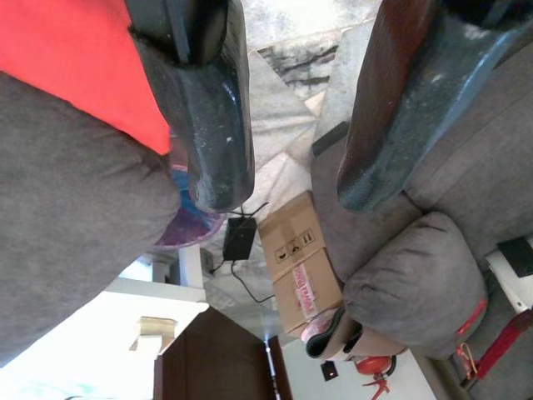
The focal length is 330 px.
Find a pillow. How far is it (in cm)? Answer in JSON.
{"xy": [417, 292], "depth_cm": 64.6}
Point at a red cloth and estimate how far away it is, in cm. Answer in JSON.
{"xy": [69, 47], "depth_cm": 27.1}
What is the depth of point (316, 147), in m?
0.998
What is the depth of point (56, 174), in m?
0.296
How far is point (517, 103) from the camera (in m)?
0.636
